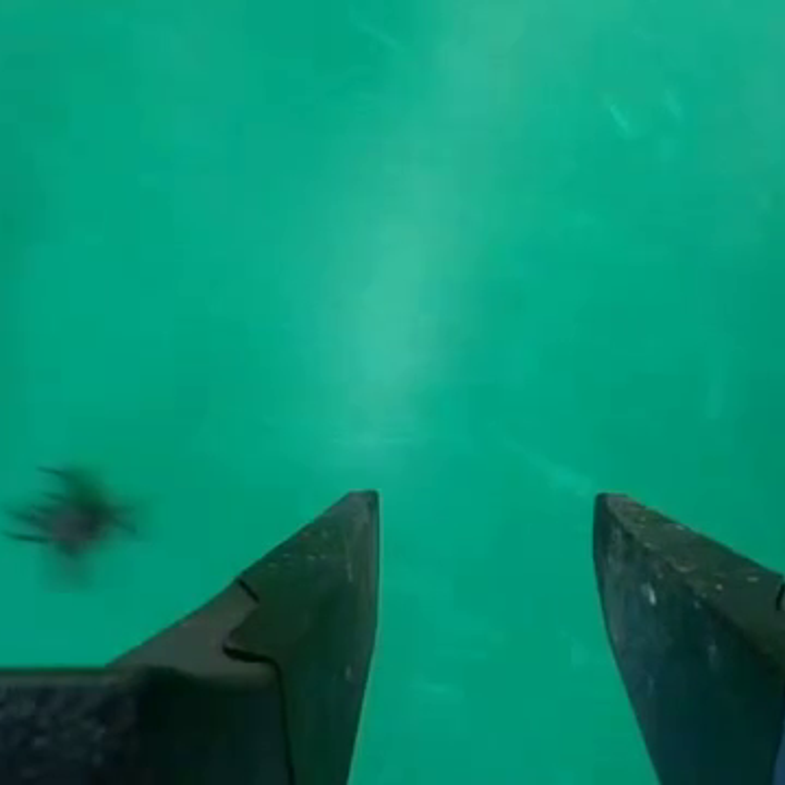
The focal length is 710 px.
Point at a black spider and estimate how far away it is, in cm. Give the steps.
Position in the image: (77, 515)
Endpoints: (61, 554), (89, 474)
Size in the image = √((89 − 61)² + (554 − 474)²) = 85 px
True size ≈ 2.4 cm
Distance from the camera = focal length × true size / size in the image = 710 × 2.4 / 85 = 20.0 cm
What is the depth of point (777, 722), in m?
0.060
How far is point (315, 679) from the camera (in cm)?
6.7
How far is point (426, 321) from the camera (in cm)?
23.0
